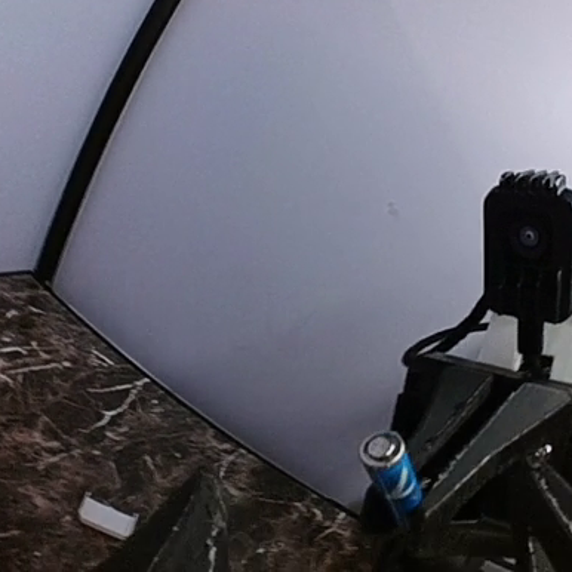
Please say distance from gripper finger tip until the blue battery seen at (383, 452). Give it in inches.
That's about 0.6 in.

